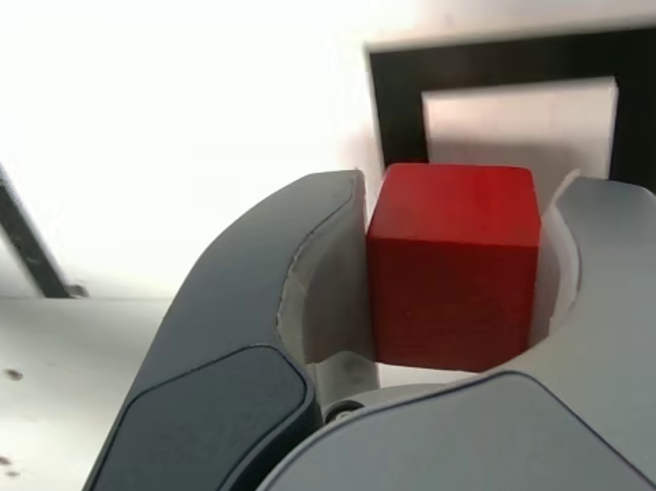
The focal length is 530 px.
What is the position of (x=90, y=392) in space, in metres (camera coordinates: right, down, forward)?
(-0.142, 0.088, 0.331)

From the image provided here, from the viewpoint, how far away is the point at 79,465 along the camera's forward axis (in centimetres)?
38.9

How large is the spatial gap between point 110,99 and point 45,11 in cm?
3.6

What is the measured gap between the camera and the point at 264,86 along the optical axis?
0.189 meters

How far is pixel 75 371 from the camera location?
32.1cm

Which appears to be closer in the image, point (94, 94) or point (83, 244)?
point (94, 94)

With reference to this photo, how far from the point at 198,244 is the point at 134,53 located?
8.4 centimetres

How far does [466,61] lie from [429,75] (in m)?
0.013

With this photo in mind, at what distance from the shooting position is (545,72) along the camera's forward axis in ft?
0.539

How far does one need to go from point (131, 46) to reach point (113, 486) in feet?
0.554

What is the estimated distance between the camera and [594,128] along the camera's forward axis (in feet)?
0.560

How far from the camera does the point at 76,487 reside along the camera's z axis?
411mm

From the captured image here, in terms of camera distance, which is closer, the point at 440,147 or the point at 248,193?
the point at 440,147

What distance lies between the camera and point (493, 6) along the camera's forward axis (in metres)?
0.156

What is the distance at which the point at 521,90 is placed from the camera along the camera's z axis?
0.169m

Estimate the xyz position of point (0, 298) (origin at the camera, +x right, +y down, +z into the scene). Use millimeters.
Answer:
(-175, 28, 296)

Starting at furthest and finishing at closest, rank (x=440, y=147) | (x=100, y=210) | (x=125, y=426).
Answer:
(x=100, y=210) → (x=440, y=147) → (x=125, y=426)
